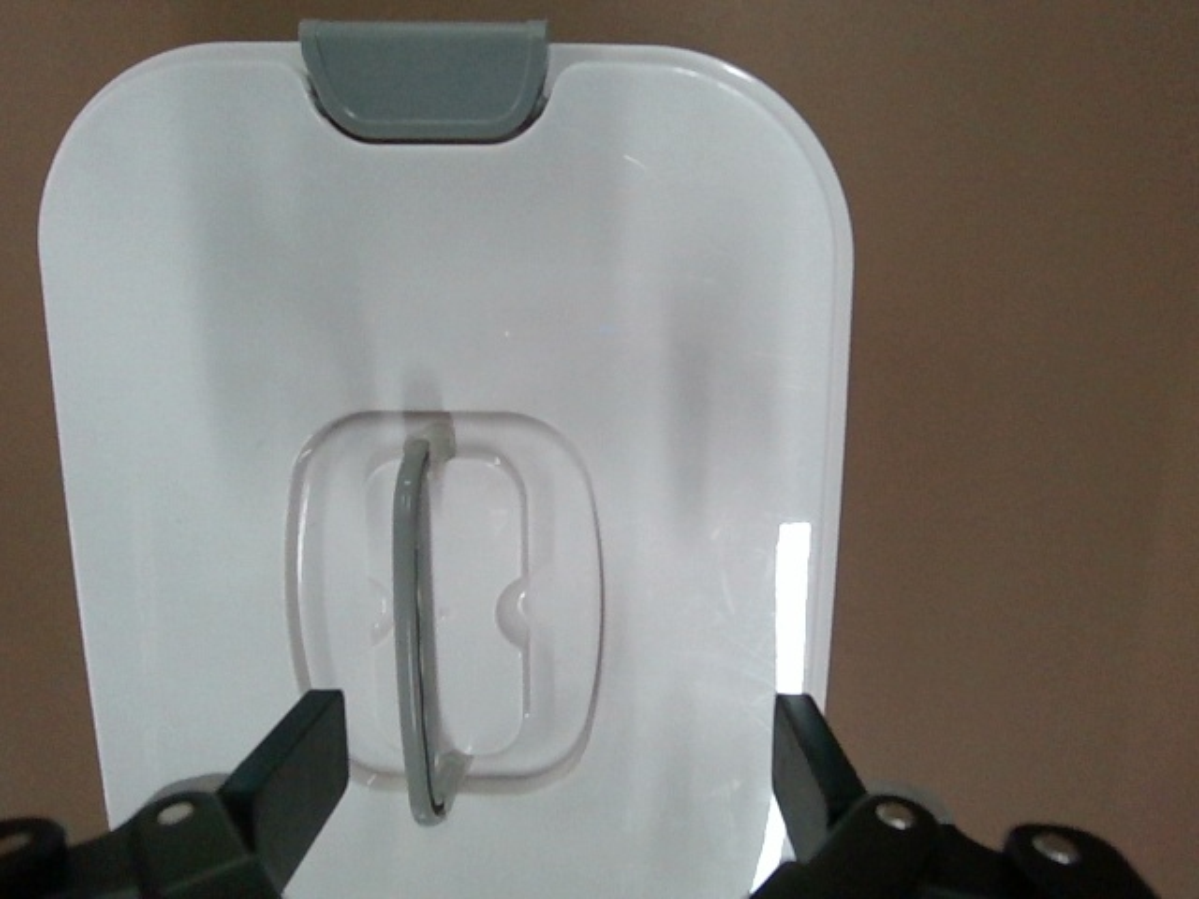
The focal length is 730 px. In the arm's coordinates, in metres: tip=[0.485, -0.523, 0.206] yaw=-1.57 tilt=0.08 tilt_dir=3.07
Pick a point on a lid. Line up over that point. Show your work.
Lid: at (712, 338)
Spot straight below the gripper: (573, 624)
Error right in the image ≈ 0.042 m
Error up in the image ≈ 0.087 m
Image right, in the arm's axes = (cos(yaw), sin(yaw)) = (cos(-1.57), sin(-1.57)) = (0.001, -1.000)
Image up, in the arm's axes = (-sin(yaw), cos(yaw)) = (1.000, 0.001)
Move = error right · image right + error up · image up = 0.042 · (0.001, -1.000) + 0.087 · (1.000, 0.001) = (0.087, -0.042) m
New position = tip + move = (0.485, -0.523) + (0.087, -0.042) = (0.572, -0.565) m
Distance to move = √(0.087² + (-0.042)²) = 0.097 m
Lined up already (within 0.02 m)? 0.097 ≥ 0.02, so no
